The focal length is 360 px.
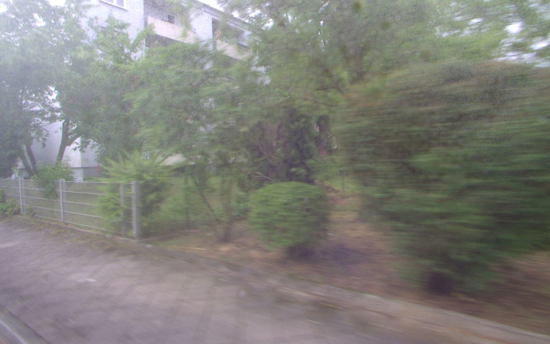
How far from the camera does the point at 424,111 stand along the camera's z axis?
7.99 feet

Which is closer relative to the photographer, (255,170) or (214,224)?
(214,224)

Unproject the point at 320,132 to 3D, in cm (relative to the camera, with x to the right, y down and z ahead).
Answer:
(289, -237, 2231)

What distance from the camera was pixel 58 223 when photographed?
25.6 feet

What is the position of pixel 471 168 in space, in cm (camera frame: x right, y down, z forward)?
(132, -2, 232)

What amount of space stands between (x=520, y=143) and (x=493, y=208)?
470mm

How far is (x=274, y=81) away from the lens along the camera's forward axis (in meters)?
5.84

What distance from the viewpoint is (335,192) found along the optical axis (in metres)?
11.9

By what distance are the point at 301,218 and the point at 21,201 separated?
28.1 feet

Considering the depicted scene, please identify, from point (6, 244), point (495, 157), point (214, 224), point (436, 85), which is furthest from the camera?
point (6, 244)

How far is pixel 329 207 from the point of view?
14.4ft

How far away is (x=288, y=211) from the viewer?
15.3ft

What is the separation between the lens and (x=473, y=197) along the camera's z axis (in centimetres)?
248

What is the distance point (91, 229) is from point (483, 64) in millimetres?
6715

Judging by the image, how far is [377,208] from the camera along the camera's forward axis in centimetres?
291

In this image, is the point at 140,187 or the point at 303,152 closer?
the point at 140,187

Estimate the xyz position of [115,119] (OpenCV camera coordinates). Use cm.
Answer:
(-442, -141, 1014)

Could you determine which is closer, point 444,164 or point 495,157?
point 495,157

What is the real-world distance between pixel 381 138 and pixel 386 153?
0.12 meters

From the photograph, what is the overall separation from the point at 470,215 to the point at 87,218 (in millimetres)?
7102

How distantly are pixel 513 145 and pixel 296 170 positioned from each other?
20.7ft

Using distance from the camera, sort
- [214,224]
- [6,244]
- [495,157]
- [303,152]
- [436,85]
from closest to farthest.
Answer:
1. [495,157]
2. [436,85]
3. [214,224]
4. [6,244]
5. [303,152]

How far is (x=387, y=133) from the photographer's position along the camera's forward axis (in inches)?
107
